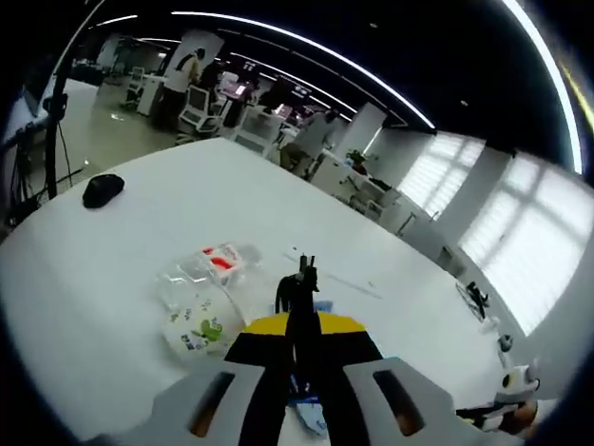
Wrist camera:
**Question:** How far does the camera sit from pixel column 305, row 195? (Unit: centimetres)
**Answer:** 79.5 centimetres

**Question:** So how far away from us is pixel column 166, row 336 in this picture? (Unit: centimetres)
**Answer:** 13.3 centimetres

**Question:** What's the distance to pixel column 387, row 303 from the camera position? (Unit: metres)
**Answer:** 0.453 metres

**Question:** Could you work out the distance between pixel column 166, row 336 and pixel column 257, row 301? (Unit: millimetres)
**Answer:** 164 millimetres

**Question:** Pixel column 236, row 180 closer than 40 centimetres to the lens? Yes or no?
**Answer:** no

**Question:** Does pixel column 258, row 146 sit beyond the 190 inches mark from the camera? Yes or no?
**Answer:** no

